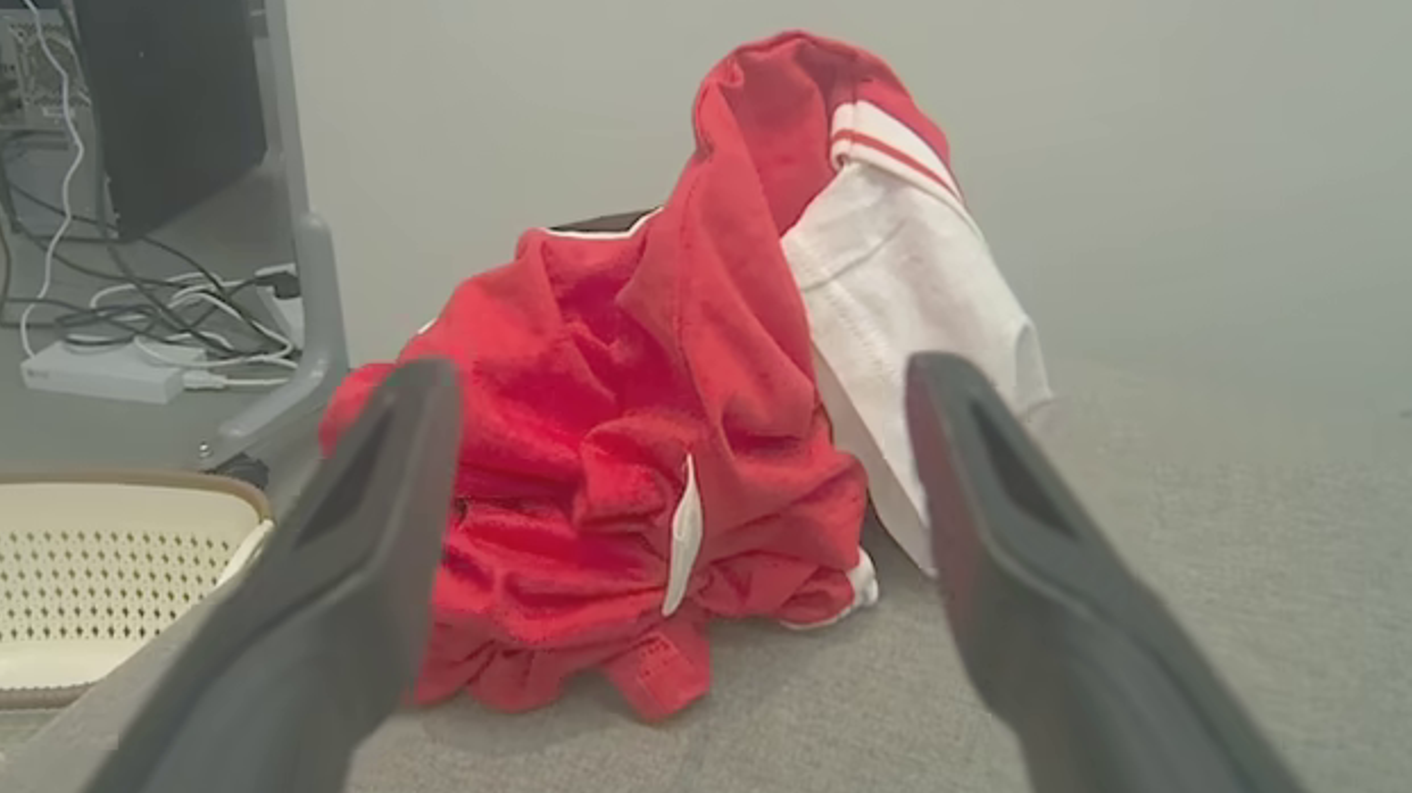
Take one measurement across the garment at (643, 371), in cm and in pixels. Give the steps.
True size ≈ 14.5 cm
Edges: (526, 235), (848, 610)
Apparent size = sqrt((848 - 526)^2 + (610 - 235)^2) = 494 px
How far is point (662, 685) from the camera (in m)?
0.294
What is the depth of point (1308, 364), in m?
0.758
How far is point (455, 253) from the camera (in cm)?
104.3
